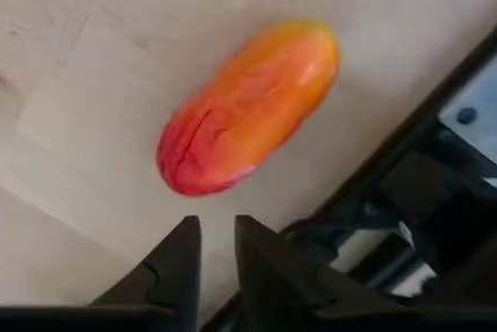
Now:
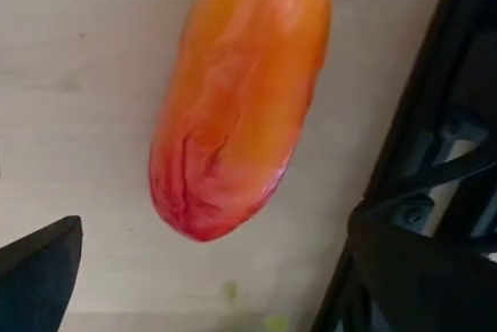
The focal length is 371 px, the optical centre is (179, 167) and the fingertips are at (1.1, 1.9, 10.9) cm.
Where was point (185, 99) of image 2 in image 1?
[220, 89]
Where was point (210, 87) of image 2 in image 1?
[240, 89]
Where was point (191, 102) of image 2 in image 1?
[223, 92]
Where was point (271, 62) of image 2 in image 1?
[283, 94]
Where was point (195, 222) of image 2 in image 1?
[182, 174]
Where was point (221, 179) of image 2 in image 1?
[214, 151]
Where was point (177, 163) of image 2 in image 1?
[193, 124]
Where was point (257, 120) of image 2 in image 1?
[256, 125]
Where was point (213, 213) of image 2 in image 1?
[197, 173]
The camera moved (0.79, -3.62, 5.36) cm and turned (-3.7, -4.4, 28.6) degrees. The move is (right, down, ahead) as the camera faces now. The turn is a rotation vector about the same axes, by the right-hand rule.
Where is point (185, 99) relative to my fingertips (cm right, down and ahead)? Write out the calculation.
Same point in image 1: (220, 89)
Lens distortion: small
Without the rotation = (220, 89) rotated by (3.7, 4.4, -28.6) degrees = (199, 46)
Shift in y = 46 - 99 = -53 px
Pixels from centre = 46 - 167 = -121 px
Depth = (focal length * move down - pixels from centre * move ahead) / shift = (371 * (-3.62) - (-121) * 5.36) / (-53) = (-1343.02 - (-648.56)) / (-53) = -694.46 / (-53) = 13.1 cm
Right of the camera = (x - centre x) * depth / focal length = (185 - 179) * 13.1 / 371 = 0.2 cm
Down from the camera = (y - centre y) * depth / focal length = (99 - 167) * 13.1 / 371 = -2.4 cm
From the fingertips = (right, down, depth) - fingertips = (0.2, -2.4, 13.1) - (1.1, 1.9, 10.9) = (-0.9, -4.3, 2.2) cm
Between the fingers? no
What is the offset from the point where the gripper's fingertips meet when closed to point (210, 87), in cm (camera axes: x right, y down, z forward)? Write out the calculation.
Same point in image 1: (240, 89)
Lens distortion: small
Without the rotation = (240, 89) rotated by (3.7, 4.4, -28.6) degrees = (217, 36)
Shift in y = 36 - 87 = -51 px
Pixels from centre = 36 - 167 = -131 px
Depth = (focal length * move down - pixels from centre * move ahead) / shift = (371 * (-3.62) - (-131) * 5.36) / (-51) = (-1343.02 - (-702.16)) / (-51) = -640.86 / (-51) = 12.6 cm
Right of the camera = (x - centre x) * depth / focal length = (210 - 179) * 12.6 / 371 = 1.1 cm
Down from the camera = (y - centre y) * depth / focal length = (87 - 167) * 12.6 / 371 = -2.7 cm
From the fingertips = (right, down, depth) - fingertips = (1.1, -2.7, 12.6) - (1.1, 1.9, 10.9) = (0.0, -4.6, 1.7) cm
Between the fingers? no
